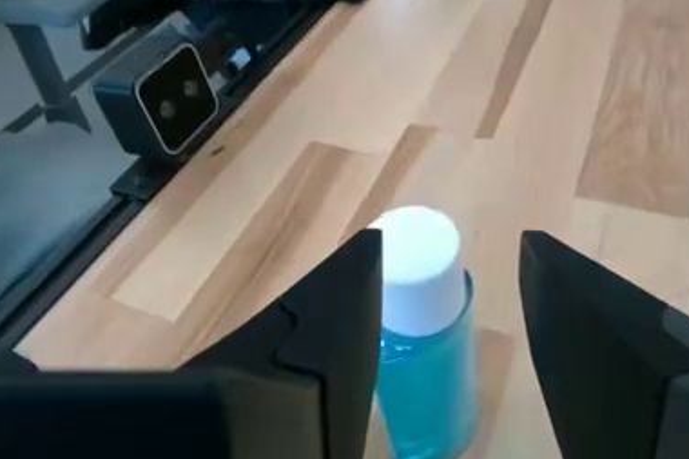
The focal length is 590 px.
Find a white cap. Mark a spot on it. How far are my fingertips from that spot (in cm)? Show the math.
Where the fingertips would meet: pixel (453, 252), depth ≈ 10.9 cm
White cap: pixel (425, 292), depth ≈ 12.2 cm
Forward = object depth − fingertip depth = 12.2 − 10.9 = 1.3 cm
Right of the fingertips ≈ -0.5 cm
Down from the fingertips ≈ 1.1 cm
Straight-line distance = √(forward² + right² + down²) = √(1.3² + (-0.5)² + 1.1²) = 1.8 cm
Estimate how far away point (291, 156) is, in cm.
28.5
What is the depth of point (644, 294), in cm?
7.7
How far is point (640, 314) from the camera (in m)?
0.071
